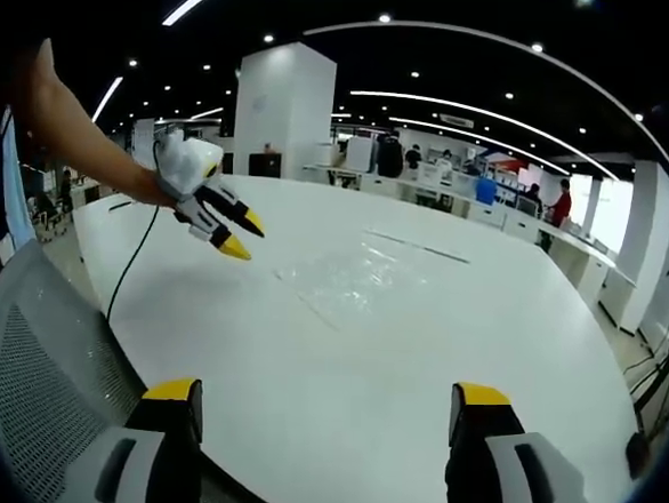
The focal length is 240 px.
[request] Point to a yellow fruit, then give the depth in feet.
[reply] I can't answer that: there isn't a yellow fruit in the photo.
[request] Where in the image do you see any bag, and how far from the camera (in feet)?
[reply] [356, 279], 1.3ft
[request] Does this frame include the white column? Reply YES or NO.
[reply] YES.
